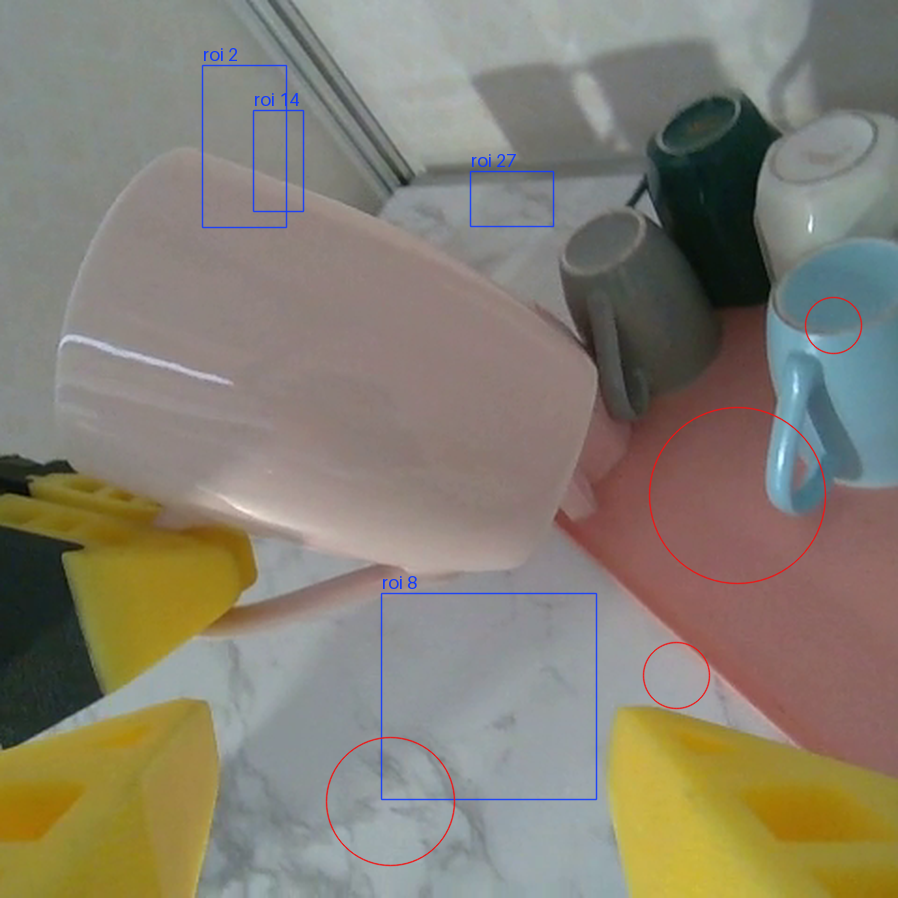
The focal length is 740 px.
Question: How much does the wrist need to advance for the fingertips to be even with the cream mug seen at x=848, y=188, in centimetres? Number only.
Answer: 29.2

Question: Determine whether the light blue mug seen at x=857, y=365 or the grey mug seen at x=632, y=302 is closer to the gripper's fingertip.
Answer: light blue mug

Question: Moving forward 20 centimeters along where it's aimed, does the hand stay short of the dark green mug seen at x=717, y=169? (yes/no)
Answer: Yes

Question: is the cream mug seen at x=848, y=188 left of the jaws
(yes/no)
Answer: No

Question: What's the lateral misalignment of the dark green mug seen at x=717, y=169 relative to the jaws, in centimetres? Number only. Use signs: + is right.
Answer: 16.6

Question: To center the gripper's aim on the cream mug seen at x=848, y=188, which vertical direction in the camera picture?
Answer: up

